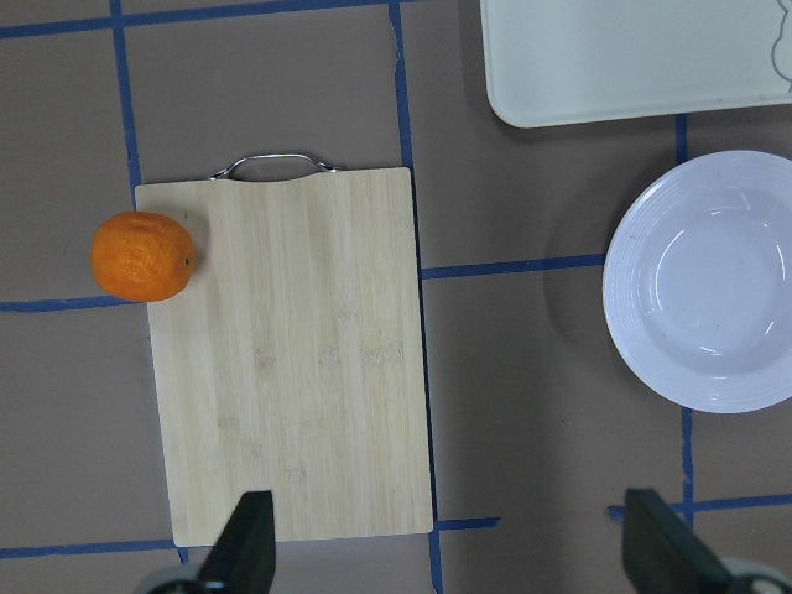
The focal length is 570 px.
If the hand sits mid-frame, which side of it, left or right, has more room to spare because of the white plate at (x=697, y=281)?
left

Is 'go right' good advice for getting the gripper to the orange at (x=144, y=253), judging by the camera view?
no

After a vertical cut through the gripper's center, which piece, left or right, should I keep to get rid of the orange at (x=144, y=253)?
right

